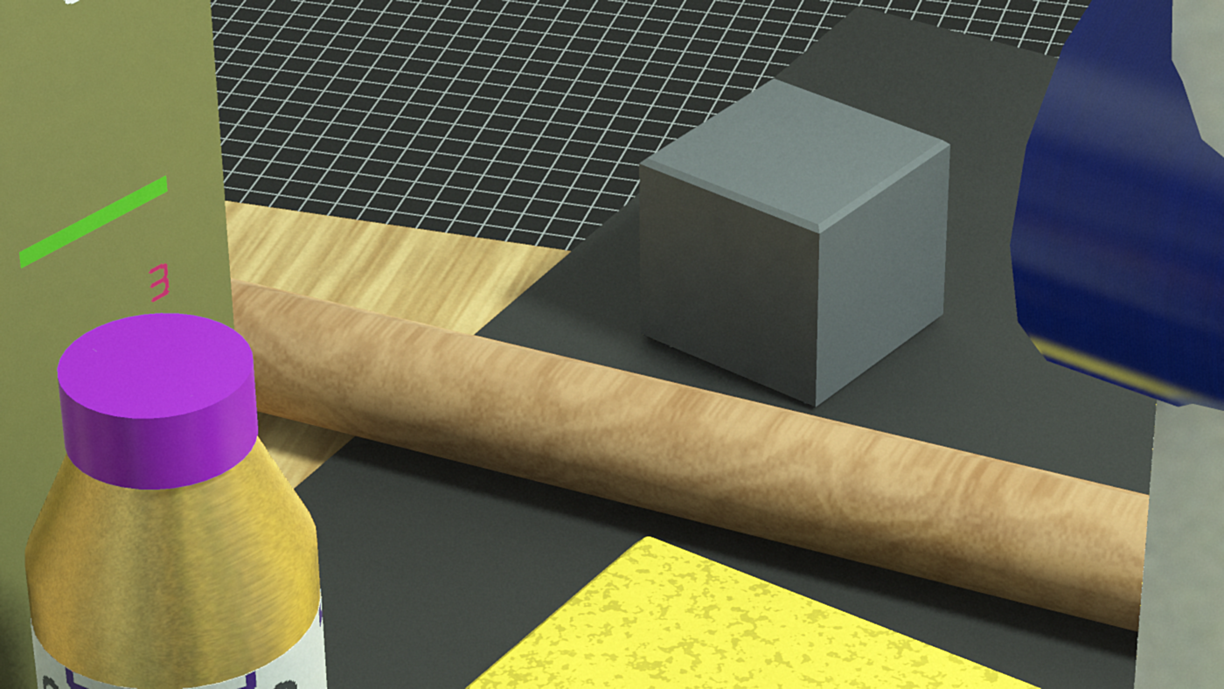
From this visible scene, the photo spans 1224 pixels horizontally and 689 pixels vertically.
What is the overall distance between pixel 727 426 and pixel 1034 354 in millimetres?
94

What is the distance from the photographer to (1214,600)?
49.4 centimetres

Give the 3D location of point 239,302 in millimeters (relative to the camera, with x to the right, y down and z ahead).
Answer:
(-75, -8, 772)

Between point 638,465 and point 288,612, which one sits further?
point 638,465

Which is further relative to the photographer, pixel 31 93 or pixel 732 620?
pixel 732 620

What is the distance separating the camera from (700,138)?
0.79 meters

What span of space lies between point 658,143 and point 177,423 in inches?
82.46

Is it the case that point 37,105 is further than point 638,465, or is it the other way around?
point 638,465

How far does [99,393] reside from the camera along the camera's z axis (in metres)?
0.59

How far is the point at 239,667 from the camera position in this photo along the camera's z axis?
23.63 inches

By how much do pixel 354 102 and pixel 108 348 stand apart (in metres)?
2.13

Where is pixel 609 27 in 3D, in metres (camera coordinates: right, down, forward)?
(-0.002, -0.231, 2.816)

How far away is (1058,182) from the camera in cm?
47.1

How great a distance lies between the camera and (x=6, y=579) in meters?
0.65

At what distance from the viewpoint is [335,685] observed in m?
0.71

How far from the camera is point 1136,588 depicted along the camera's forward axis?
2.307 feet

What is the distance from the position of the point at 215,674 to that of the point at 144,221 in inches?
3.50
